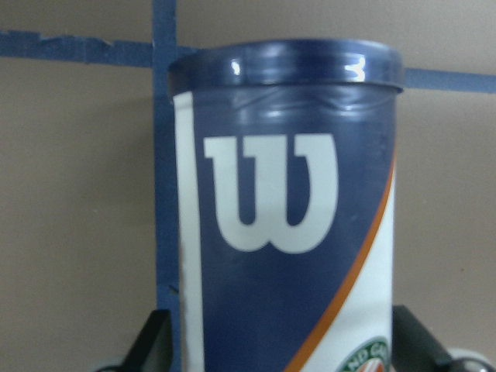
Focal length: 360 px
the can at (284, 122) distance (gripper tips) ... 9.6 cm.
